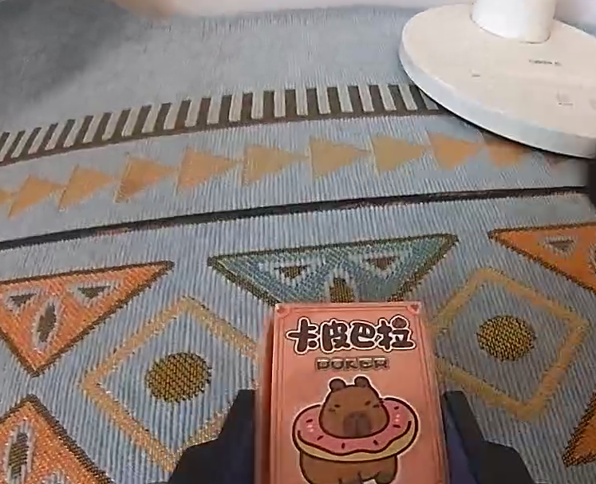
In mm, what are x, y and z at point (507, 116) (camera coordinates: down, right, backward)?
(-57, 91, -197)

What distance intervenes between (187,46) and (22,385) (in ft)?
0.723

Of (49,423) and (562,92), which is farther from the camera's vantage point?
(562,92)

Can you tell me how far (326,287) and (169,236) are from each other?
0.061 m

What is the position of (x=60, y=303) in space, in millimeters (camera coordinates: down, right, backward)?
(20, -83, -156)

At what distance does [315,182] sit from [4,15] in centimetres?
18.6

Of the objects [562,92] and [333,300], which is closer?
[333,300]

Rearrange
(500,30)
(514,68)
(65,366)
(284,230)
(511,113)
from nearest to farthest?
(65,366), (284,230), (511,113), (514,68), (500,30)

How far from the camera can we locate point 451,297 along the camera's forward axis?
0.151 metres

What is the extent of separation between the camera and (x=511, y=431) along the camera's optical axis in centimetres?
11.9

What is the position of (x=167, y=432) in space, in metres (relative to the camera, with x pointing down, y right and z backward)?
(0.051, -0.037, -0.124)

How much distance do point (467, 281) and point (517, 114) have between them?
0.091 m

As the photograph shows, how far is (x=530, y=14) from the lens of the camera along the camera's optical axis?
239 mm

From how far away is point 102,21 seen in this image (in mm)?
259

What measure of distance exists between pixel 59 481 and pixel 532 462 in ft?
0.432

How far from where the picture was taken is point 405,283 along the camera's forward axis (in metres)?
0.156

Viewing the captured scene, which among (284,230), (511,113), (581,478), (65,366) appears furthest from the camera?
(511,113)

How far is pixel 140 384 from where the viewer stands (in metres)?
0.135

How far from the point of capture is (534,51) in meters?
0.242

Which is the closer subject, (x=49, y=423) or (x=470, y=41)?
(x=49, y=423)

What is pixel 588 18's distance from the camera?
1.032ft

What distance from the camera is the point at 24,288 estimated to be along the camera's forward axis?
0.161m
